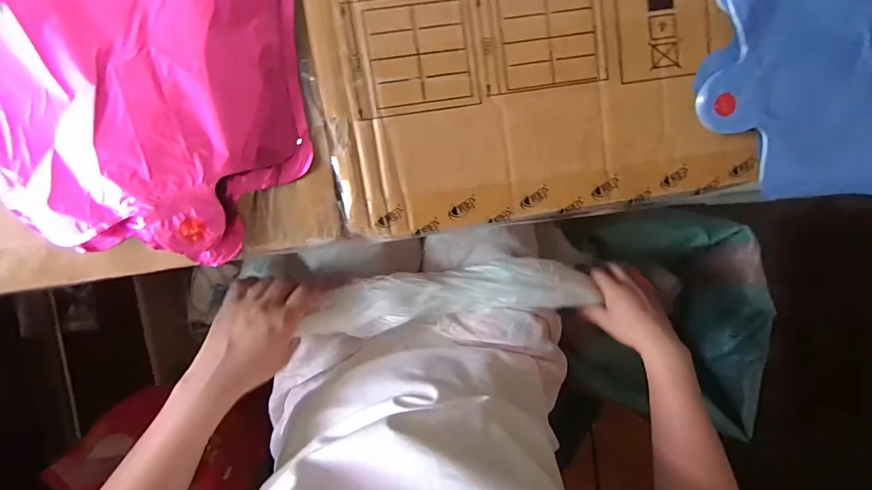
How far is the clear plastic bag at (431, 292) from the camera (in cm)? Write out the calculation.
Edge pixels: (299, 324), (593, 284)
Physical span ≈ 34.0 cm
Span in pixels = √((593 − 299)² + (324 − 284)²) = 297 px
Focal length ≈ 410 px
Depth = focal length × physical span / span in pixels = 410 × 34.0 / 297 = 46.9 cm
